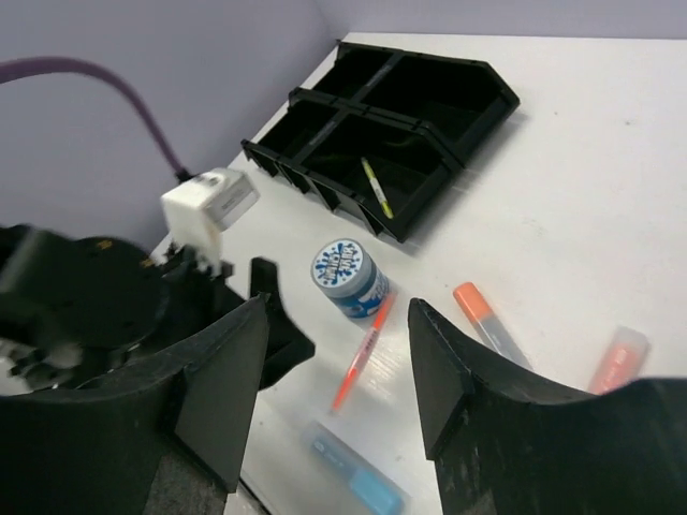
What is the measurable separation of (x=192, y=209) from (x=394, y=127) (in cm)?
31.6

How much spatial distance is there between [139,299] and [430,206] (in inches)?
15.15

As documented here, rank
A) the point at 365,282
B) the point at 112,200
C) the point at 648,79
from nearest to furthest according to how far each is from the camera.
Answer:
the point at 365,282
the point at 648,79
the point at 112,200

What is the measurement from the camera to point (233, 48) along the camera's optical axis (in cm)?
75.6

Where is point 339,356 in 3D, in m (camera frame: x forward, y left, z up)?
(0.463, 0.014, -0.113)

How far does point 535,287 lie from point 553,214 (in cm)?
9.0

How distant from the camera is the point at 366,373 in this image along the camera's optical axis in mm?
440

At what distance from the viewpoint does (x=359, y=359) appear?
451mm

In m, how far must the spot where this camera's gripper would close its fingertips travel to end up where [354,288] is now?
0.284

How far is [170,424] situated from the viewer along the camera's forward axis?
7.3cm

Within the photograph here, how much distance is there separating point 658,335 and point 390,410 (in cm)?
24.2

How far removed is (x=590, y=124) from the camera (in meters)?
0.495

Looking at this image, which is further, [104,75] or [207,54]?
[207,54]

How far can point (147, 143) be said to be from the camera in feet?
2.303

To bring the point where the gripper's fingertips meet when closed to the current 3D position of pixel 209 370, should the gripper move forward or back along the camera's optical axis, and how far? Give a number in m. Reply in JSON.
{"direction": "back", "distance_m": 0.057}

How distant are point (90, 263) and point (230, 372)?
13.5 centimetres

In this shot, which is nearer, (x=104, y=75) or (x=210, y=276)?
(x=210, y=276)

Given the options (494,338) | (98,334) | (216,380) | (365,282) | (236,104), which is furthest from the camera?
(236,104)

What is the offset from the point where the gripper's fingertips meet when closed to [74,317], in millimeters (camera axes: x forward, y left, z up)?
(38, 119, -9)

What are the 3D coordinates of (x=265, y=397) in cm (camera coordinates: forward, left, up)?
(47.5, 9.8, -16.2)

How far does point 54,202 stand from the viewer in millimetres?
634

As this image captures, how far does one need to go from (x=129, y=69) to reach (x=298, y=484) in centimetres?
63.9

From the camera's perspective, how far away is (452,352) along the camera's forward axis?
0.093m

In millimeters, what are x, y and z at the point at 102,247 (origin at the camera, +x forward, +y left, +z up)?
(207, 124, 3)

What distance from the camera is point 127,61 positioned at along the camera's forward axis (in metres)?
0.644

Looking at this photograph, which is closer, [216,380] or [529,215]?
[216,380]

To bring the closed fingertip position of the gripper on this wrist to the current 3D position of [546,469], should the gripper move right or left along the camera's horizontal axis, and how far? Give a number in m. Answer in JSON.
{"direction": "right", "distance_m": 0.029}
